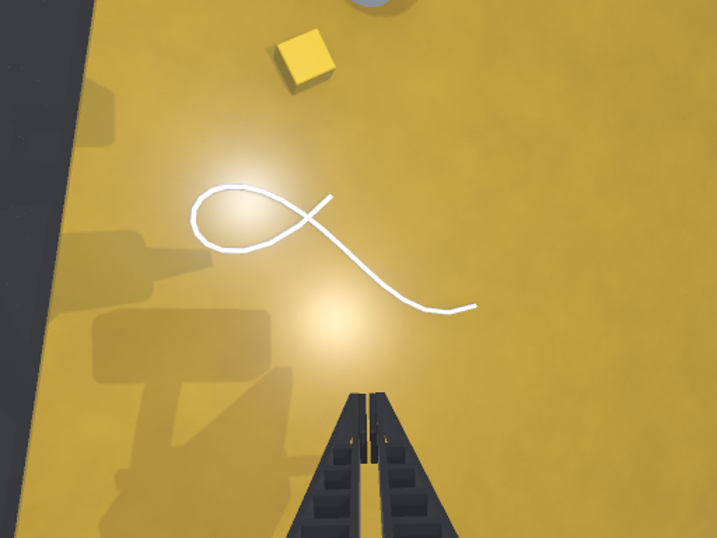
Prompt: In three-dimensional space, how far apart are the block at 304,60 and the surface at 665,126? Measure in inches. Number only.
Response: 12.7

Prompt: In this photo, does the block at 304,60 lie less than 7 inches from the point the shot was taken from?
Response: No.

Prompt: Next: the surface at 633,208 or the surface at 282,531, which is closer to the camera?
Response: surface at 282,531

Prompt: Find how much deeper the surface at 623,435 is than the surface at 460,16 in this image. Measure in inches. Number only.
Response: 2.5

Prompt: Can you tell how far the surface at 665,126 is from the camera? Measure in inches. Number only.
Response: 15.5

